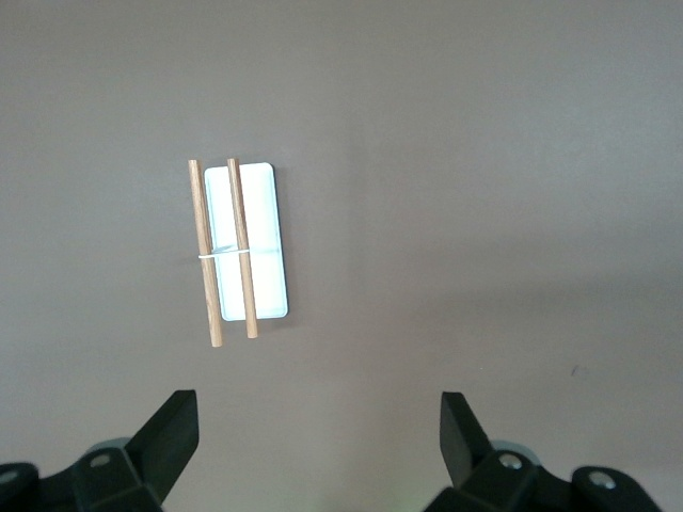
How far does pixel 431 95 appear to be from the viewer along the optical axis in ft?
2.016

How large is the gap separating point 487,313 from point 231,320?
0.409 meters

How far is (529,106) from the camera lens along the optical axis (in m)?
0.610

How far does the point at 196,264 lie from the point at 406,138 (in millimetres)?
383

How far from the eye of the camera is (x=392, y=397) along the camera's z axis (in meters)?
0.675

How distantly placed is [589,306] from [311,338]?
17.37 inches

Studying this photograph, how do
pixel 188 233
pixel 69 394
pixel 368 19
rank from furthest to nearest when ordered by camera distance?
pixel 69 394 > pixel 188 233 > pixel 368 19

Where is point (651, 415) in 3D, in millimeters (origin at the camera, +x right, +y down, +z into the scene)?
(492, 249, 658)

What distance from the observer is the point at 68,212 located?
662 mm

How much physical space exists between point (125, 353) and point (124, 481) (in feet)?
2.214

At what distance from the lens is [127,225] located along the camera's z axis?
661 millimetres

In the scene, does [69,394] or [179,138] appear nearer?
[179,138]

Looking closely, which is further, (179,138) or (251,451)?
(251,451)

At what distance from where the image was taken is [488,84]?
0.609 metres

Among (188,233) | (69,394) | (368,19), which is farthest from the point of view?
(69,394)

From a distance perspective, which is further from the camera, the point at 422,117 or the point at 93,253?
the point at 93,253

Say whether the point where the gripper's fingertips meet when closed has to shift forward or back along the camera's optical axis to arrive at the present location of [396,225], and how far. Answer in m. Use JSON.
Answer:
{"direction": "forward", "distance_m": 0.476}

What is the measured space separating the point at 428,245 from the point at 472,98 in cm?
22.8

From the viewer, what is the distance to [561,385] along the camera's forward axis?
659 millimetres

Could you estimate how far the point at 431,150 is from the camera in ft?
2.048

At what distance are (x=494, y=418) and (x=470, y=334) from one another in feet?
0.489

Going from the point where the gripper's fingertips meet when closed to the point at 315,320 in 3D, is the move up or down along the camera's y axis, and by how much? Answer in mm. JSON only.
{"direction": "down", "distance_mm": 34}

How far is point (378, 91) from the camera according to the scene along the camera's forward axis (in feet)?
2.025

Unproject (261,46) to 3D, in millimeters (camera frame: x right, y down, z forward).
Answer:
(-124, -322, 617)

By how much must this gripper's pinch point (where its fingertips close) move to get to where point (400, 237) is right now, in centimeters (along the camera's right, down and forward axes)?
(9.7, -9.8, 47.8)

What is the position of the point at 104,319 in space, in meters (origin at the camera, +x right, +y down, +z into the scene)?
(-0.400, 0.098, 0.682)

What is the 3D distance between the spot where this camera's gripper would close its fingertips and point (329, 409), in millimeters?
550
